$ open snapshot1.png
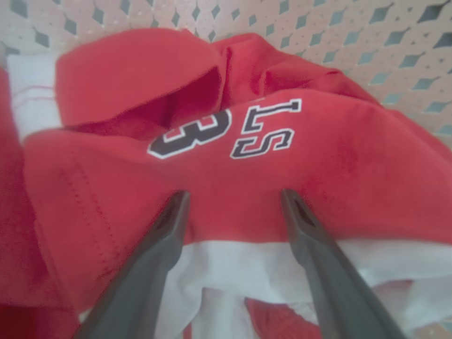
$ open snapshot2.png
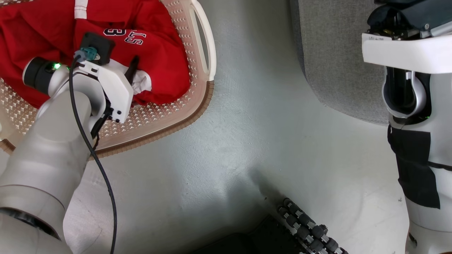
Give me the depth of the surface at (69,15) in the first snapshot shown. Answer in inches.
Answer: 4.2 in.
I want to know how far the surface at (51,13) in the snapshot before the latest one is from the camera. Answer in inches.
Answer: Roughly 4.0 in.
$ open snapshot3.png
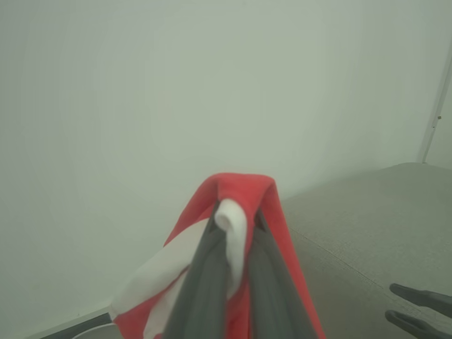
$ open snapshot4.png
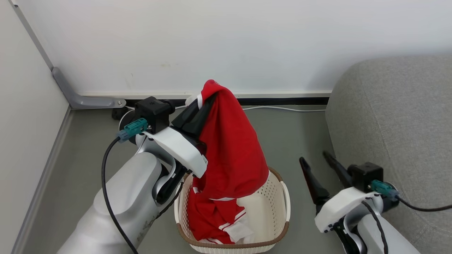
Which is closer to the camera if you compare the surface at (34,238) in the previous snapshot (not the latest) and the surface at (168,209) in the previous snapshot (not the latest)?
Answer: Going with the surface at (34,238) in the previous snapshot (not the latest).
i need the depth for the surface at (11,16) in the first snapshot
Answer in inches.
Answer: The camera is 3.7 in from the surface at (11,16) in the first snapshot.
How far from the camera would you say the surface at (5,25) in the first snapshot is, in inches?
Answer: Roughly 3.7 in from the viewpoint.
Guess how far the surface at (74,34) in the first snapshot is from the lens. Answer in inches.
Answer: It's about 4.6 in away.
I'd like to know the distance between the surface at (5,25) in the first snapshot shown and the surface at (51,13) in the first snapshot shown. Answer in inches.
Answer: About 0.7 in apart.
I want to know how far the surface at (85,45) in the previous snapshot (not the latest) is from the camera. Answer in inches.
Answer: The surface at (85,45) in the previous snapshot (not the latest) sits about 18.9 in away.
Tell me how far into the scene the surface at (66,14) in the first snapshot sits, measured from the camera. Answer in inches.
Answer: It's roughly 4.2 in from the lens.
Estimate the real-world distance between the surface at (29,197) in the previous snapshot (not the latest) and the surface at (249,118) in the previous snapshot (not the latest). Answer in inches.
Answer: Best guess: 23.3 in.
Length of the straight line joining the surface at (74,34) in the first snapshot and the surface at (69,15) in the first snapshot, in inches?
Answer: 0.4 in
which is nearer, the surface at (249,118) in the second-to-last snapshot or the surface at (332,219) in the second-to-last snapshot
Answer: Closer: the surface at (332,219) in the second-to-last snapshot
